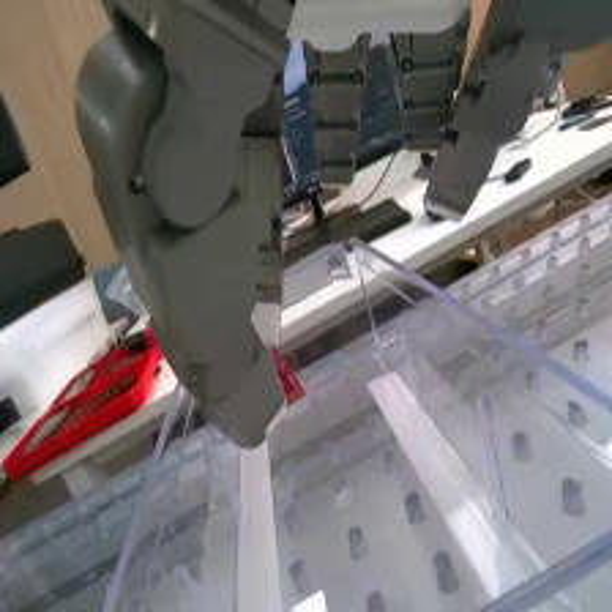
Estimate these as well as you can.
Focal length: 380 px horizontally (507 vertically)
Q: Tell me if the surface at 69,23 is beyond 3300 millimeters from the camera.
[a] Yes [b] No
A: [b]
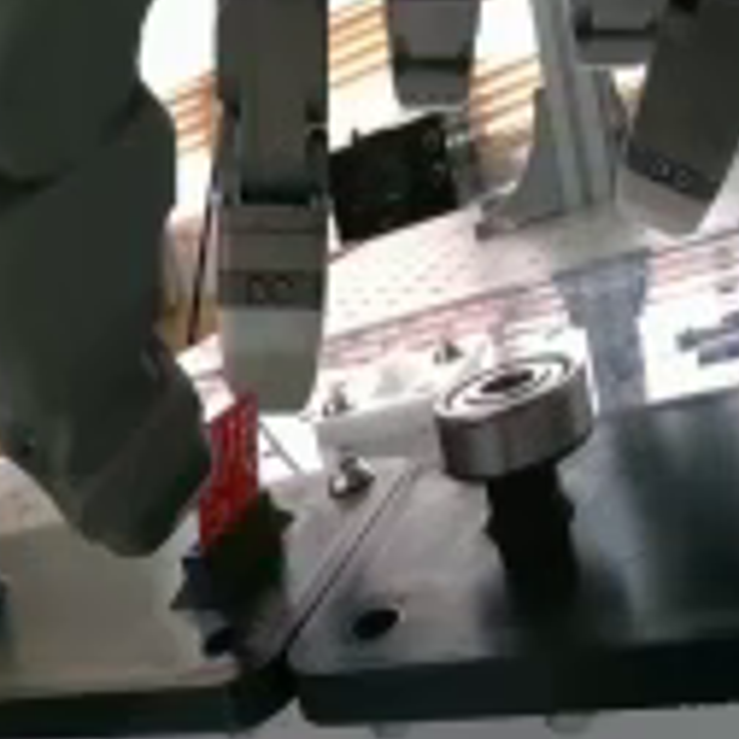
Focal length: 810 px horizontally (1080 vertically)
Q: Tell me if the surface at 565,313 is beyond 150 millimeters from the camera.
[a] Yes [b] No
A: [a]
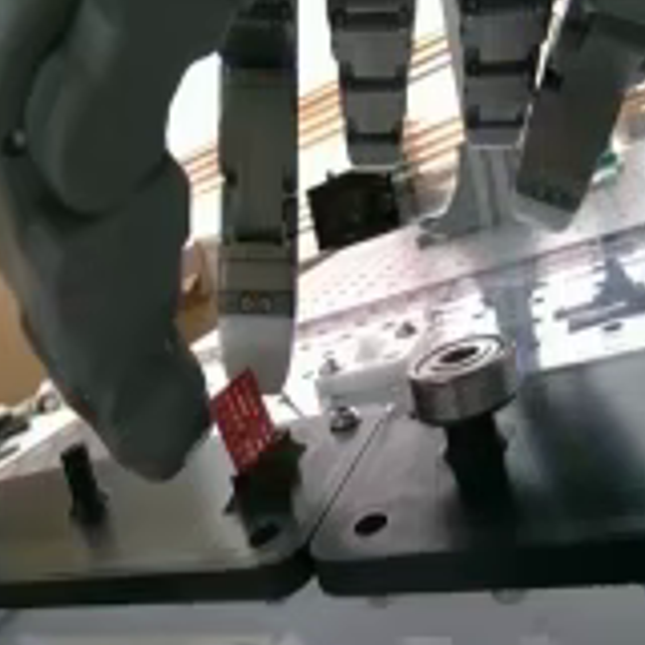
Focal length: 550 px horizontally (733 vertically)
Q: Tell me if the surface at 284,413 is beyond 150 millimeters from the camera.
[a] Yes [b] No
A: [a]
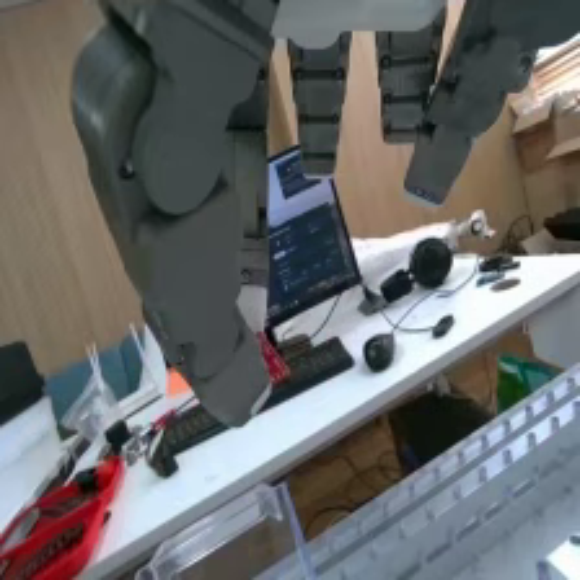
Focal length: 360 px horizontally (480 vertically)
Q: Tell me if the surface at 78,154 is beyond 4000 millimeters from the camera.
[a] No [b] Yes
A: [a]
